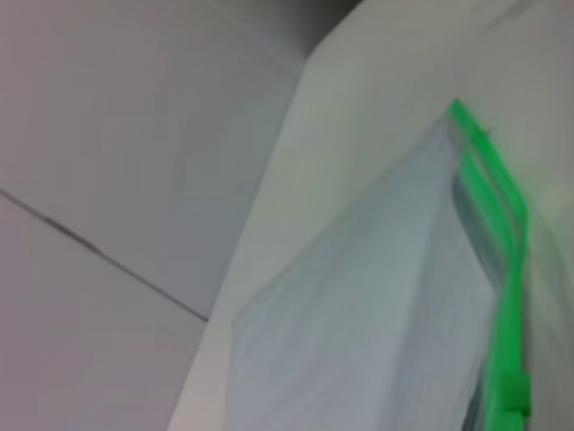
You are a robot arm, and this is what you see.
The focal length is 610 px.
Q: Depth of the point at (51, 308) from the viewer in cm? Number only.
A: 51.4
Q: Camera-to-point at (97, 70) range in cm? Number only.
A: 63.1
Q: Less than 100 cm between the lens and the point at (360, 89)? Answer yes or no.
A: Yes.
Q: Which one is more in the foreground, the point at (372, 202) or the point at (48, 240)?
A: point at (372, 202)
